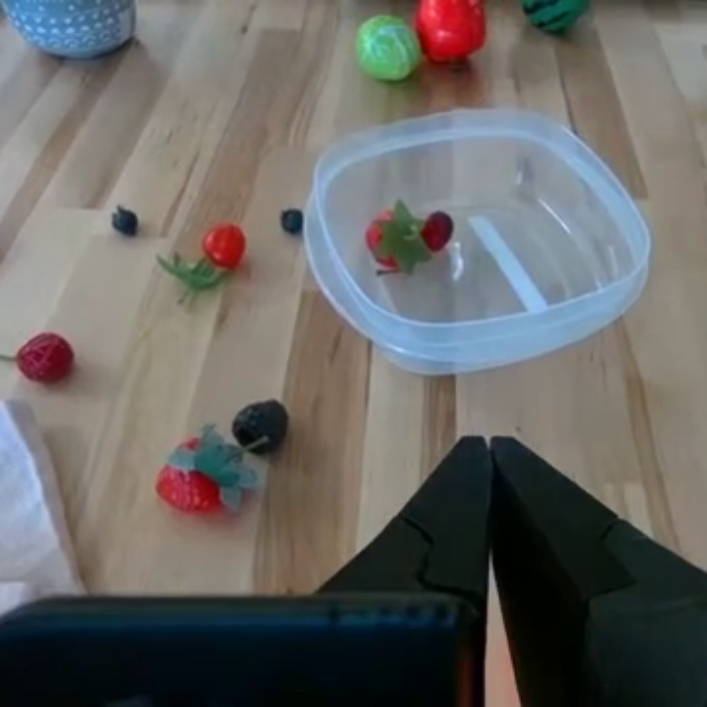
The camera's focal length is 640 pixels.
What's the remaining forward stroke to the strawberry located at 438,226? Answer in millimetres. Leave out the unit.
277
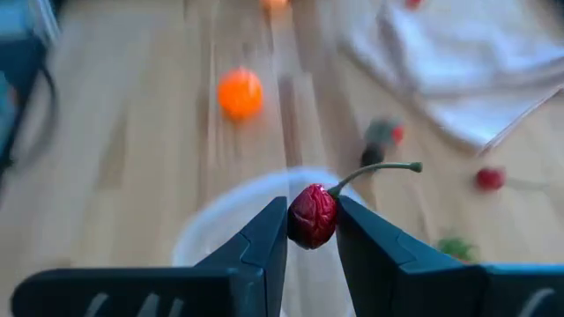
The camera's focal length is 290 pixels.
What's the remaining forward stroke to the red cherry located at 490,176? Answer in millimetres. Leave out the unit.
165
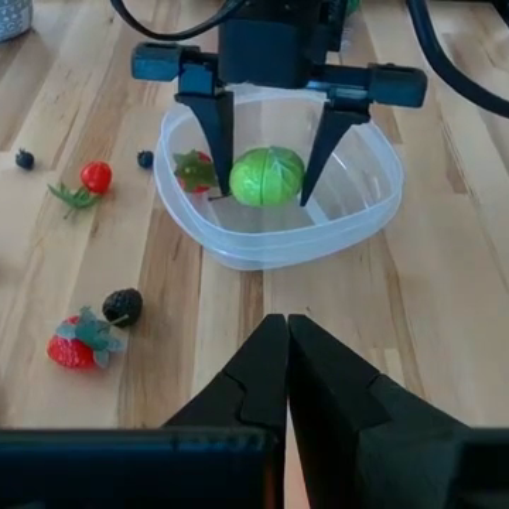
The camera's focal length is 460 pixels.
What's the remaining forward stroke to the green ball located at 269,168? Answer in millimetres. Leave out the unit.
200
